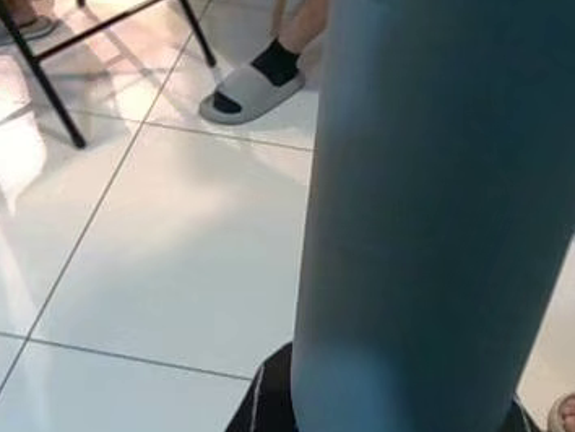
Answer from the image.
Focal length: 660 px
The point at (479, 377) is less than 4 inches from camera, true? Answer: yes
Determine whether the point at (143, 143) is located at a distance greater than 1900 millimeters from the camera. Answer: no
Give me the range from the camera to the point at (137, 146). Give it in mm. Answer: It's 1295 millimeters away.
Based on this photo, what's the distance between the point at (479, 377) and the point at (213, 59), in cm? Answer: Close to 146.7 centimeters.
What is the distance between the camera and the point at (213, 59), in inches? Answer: Roughly 58.0 inches from the viewpoint.
